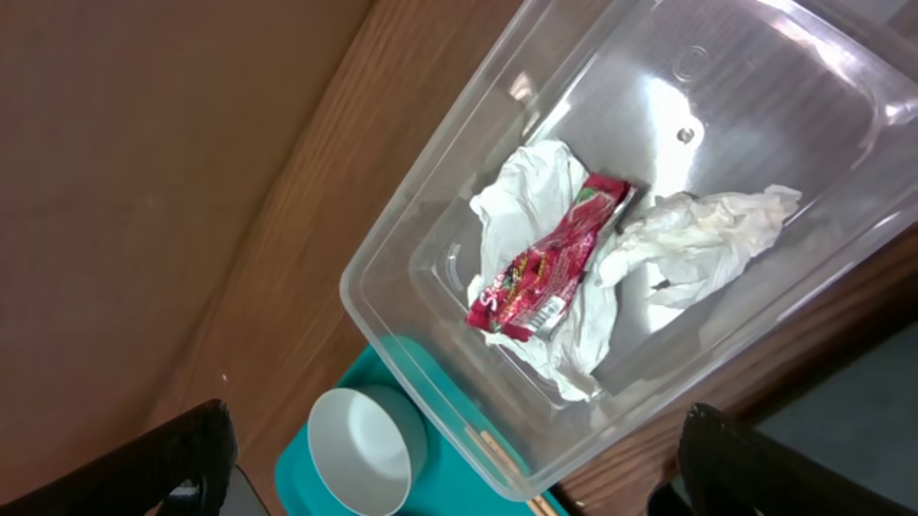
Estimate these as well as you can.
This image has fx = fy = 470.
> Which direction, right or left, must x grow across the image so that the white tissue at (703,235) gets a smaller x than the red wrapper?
left
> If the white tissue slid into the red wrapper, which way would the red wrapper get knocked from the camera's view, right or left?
left
